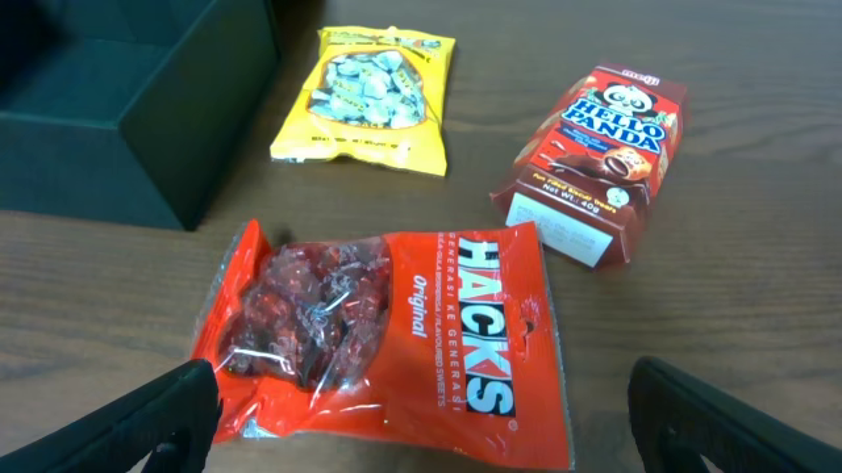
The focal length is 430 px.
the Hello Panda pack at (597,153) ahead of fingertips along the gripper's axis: 16 centimetres
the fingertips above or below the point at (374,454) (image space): above
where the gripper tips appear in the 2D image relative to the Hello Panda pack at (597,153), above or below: below
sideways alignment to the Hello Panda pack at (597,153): 10 centimetres right
